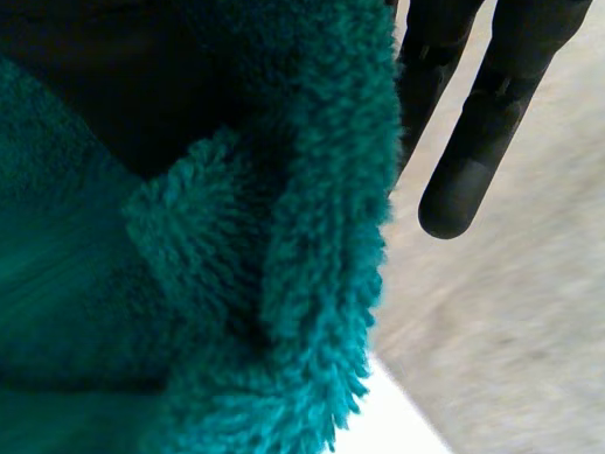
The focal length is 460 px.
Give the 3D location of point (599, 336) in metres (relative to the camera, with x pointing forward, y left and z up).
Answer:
(0.538, -0.351, -0.130)

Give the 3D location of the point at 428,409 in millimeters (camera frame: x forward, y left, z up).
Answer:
(604, -165, -240)

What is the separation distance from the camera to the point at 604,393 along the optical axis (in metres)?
0.526

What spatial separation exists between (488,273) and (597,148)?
0.685ft

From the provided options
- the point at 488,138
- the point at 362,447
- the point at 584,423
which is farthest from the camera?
the point at 584,423

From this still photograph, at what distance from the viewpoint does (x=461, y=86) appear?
0.669 meters

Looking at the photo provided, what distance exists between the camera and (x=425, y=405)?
60.6 centimetres

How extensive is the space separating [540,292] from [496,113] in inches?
20.59

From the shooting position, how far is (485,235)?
616 millimetres

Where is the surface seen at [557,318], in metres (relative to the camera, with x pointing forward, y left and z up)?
(0.561, -0.313, -0.112)

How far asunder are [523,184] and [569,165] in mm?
59

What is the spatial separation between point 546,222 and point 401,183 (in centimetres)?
20.1

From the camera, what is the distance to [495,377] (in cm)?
57.7

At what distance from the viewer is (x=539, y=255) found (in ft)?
1.915

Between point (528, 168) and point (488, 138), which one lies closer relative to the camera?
point (488, 138)

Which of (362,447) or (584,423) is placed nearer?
(362,447)

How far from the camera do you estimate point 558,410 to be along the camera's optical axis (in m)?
0.541

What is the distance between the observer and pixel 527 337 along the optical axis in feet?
1.873

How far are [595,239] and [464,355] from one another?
21.6 centimetres

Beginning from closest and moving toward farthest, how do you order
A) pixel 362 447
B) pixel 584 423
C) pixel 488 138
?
pixel 488 138, pixel 362 447, pixel 584 423

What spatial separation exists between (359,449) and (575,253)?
37.6 cm

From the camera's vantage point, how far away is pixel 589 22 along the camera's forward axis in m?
0.614

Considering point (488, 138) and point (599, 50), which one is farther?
point (599, 50)
